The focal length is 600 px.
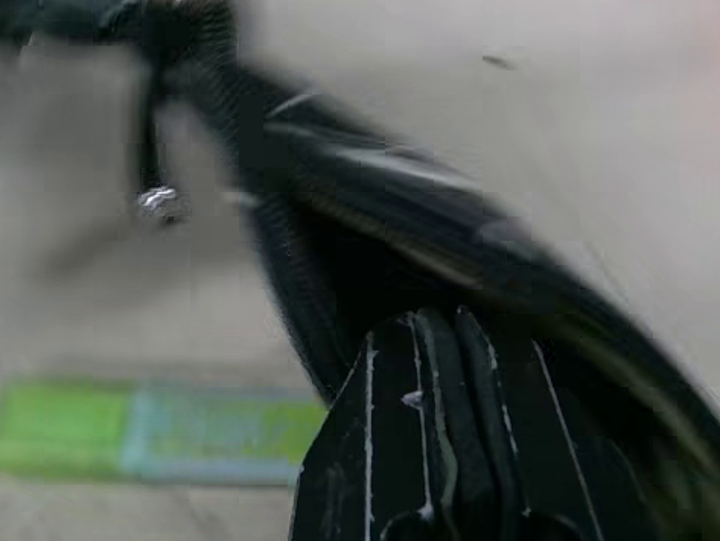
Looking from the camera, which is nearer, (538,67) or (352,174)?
(352,174)

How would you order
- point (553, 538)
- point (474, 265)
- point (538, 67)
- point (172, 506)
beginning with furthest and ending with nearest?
point (538, 67)
point (172, 506)
point (474, 265)
point (553, 538)

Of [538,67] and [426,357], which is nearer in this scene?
[426,357]

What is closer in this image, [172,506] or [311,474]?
[311,474]

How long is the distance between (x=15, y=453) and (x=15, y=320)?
0.040 m

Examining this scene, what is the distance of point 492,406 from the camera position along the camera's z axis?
0.216 feet

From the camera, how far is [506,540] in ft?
0.189

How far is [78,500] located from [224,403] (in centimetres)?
4.5

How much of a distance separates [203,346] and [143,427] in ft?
0.093

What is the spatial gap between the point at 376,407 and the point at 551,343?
0.027 m

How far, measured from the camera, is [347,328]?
89 mm

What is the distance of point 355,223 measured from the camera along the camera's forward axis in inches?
3.59

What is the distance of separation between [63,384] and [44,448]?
0.71 inches

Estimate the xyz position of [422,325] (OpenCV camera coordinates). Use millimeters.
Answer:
(8, 7, 80)

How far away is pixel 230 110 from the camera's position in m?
0.101

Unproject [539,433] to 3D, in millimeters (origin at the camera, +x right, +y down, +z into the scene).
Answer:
(19, 17, 63)

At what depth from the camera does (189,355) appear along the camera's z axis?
184mm

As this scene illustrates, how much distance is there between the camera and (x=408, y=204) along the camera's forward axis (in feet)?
0.285

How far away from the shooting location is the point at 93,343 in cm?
18.3

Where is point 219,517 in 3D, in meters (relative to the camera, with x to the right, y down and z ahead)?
(-0.038, 0.067, 0.165)

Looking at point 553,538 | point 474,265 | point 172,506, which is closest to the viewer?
point 553,538

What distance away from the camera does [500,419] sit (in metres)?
0.064
